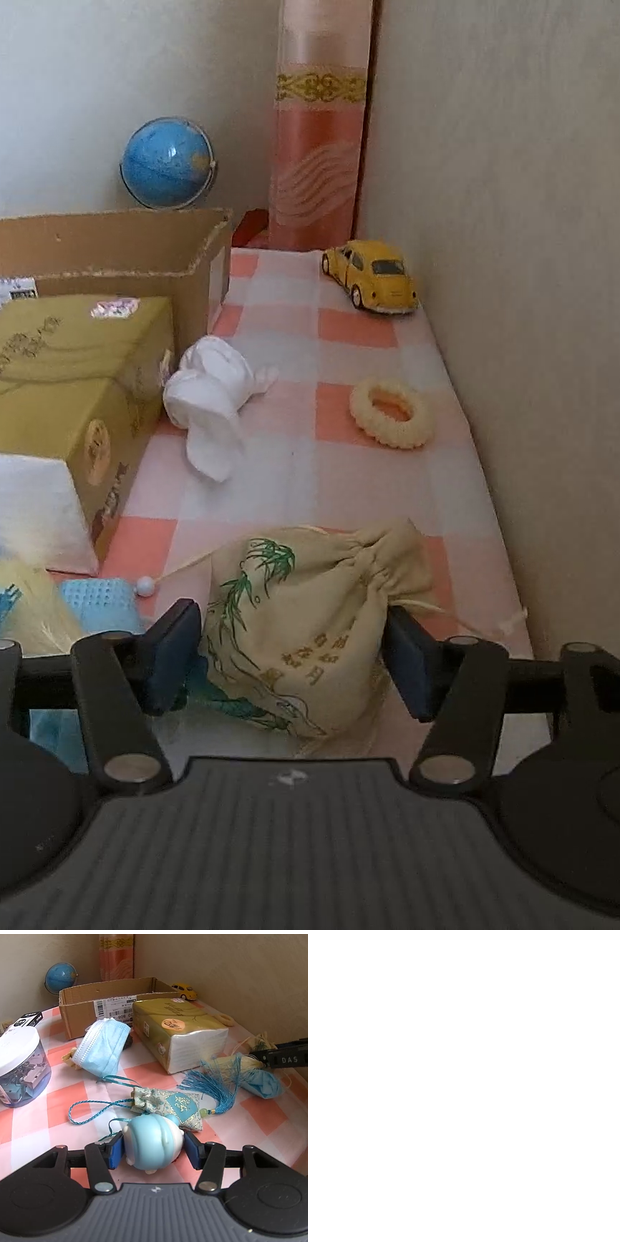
true distance the surface at [220, 1233] to the counter at [27, 1123] (centimetres): 22.0
true distance the surface at [167, 1228] to the blue squishy toy at [153, 1142] (centimetres): 7.5
true distance the surface at [153, 1129] to the surface at [127, 1055] (centimetres): 16.6
